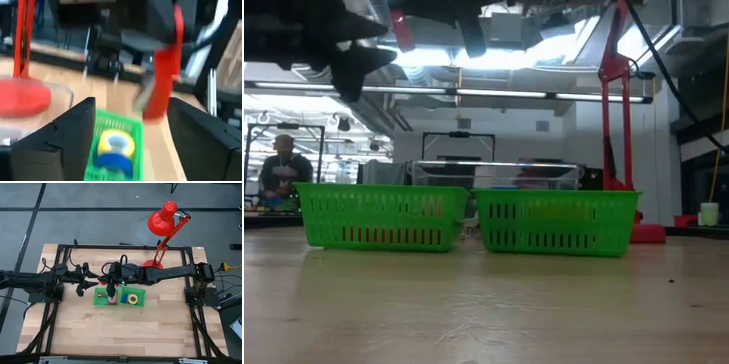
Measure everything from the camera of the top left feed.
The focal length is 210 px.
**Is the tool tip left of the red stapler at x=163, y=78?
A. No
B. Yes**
B

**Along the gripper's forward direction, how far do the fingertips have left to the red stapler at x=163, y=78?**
0.008 meters.

